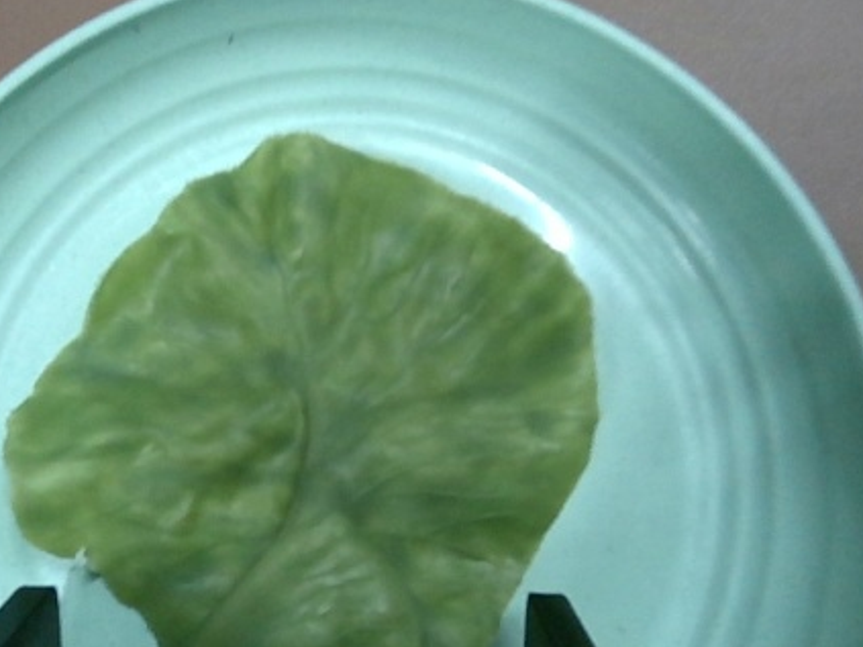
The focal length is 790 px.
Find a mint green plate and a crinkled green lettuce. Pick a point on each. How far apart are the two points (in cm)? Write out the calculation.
Mint green plate: at (729, 545), depth ~ 15.8 cm
Crinkled green lettuce: at (307, 435), depth ~ 15.7 cm
Offset across the image ~ 8.8 cm
Depth offset = 15.8 - 15.7 = 0.1 cm
Total distance = sqrt(offset across the image**2 + depth offset**2) = sqrt(8.8**2 + 0.1**2) = 8.8 cm
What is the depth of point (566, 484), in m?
0.16
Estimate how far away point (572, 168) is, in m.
0.17
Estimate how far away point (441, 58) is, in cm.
17.2
